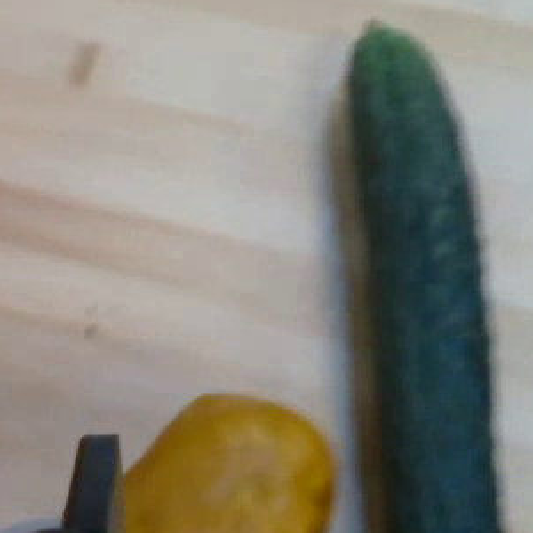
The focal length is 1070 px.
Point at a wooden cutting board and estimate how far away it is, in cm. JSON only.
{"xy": [128, 253], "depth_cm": 39.1}
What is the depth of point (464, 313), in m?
0.333
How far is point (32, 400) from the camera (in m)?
0.369
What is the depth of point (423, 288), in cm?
33.6
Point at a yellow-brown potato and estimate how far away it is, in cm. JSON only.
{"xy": [228, 500], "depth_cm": 28.4}
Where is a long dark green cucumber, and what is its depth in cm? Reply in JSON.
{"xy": [416, 198], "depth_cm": 34.8}
